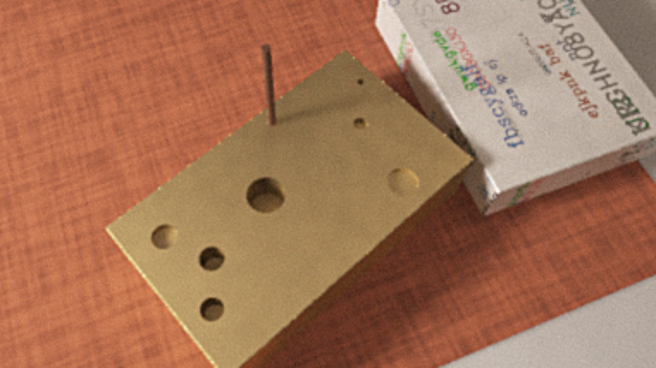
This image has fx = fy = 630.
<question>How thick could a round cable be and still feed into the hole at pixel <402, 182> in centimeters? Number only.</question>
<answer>1.7</answer>
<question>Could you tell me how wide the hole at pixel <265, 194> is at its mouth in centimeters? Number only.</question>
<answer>2.1</answer>
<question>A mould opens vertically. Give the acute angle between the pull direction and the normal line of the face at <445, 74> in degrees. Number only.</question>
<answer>0</answer>
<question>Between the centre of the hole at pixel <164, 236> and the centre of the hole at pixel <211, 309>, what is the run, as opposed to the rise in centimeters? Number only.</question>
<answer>4.7</answer>
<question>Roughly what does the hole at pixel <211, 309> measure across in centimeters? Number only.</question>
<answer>1.2</answer>
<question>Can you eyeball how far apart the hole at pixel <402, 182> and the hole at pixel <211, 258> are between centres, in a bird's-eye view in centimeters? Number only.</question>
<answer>11.0</answer>
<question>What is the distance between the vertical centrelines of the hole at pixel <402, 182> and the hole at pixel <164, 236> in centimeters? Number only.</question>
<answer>13.1</answer>
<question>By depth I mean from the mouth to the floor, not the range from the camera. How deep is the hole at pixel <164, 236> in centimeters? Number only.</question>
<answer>0.5</answer>
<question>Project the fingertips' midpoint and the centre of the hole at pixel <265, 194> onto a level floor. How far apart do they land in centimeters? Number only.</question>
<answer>13.4</answer>
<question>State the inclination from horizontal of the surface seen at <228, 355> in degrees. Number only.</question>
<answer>0</answer>
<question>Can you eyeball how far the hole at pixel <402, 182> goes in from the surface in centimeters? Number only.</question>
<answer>0.3</answer>
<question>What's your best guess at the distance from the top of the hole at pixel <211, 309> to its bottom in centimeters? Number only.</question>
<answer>1.5</answer>
